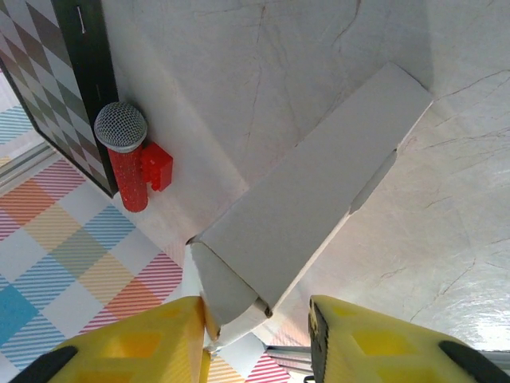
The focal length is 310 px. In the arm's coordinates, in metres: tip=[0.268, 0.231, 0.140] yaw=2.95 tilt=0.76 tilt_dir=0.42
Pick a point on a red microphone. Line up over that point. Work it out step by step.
Red microphone: at (127, 155)
Where the gripper would land: (256, 310)
Error right in the image ~ -0.250 m
Error up in the image ~ -0.144 m, after correcting for the viewing angle (in raw pixels, the point is above the landing spot)
Image right, in the arm's axes = (cos(yaw), sin(yaw)) = (cos(2.95), sin(2.95)) = (-0.982, 0.190)
Image up, in the arm's axes = (-sin(yaw), cos(yaw)) = (-0.190, -0.982)
Move = error right * image right + error up * image up = -0.250 * (-0.982, 0.190) + (-0.144) * (-0.190, -0.982) = (0.273, 0.094) m
Target = tip + move = (0.268, 0.231) + (0.273, 0.094) = (0.541, 0.325) m
Distance to move = sqrt(0.273**2 + 0.094**2) = 0.289 m
Lined up before the move (within 0.02 m)? 0.289 >= 0.02, so no
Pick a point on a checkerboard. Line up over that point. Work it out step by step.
Checkerboard: at (48, 72)
Where the gripper would land: (256, 310)
Error right in the image ~ -0.328 m
Error up in the image ~ -0.065 m, after correcting for the viewing angle (in raw pixels, the point is above the landing spot)
Image right, in the arm's axes = (cos(yaw), sin(yaw)) = (cos(2.95), sin(2.95)) = (-0.982, 0.190)
Image up, in the arm's axes = (-sin(yaw), cos(yaw)) = (-0.190, -0.982)
Move = error right * image right + error up * image up = -0.328 * (-0.982, 0.190) + (-0.065) * (-0.190, -0.982) = (0.334, 0.002) m
Target = tip + move = (0.268, 0.231) + (0.334, 0.002) = (0.602, 0.233) m
Distance to move = sqrt(0.334**2 + 0.002**2) = 0.334 m
Lined up before the move (within 0.02 m)? 0.334 >= 0.02, so no
